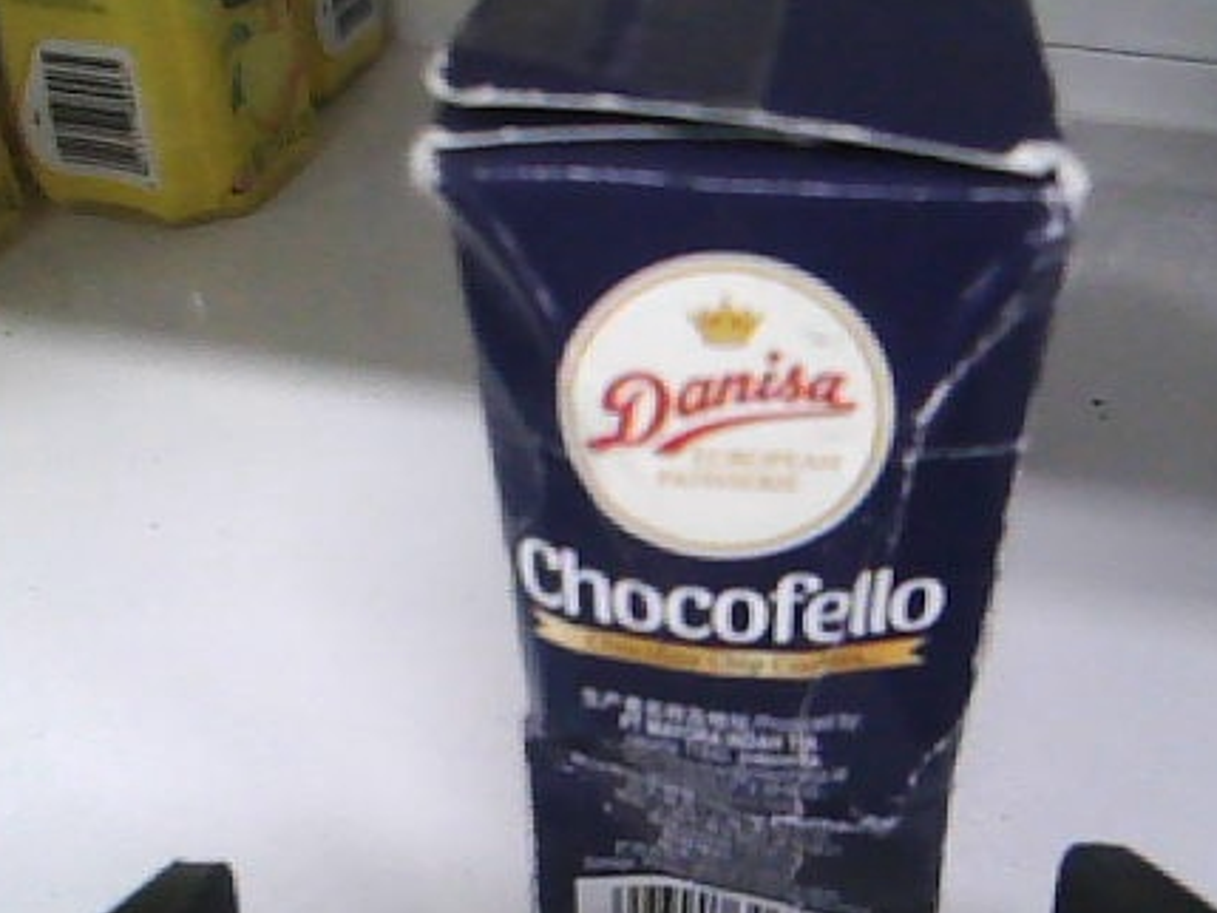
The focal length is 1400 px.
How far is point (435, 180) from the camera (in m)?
0.092
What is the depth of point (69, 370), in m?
0.291
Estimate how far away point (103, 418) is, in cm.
27.8
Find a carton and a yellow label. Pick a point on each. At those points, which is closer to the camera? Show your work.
Carton: at (764, 205), depth: about 9.0 cm
Yellow label: at (160, 83), depth: about 31.0 cm
Compare the depths: 9.0 < 31.0
Closer to the camera: carton
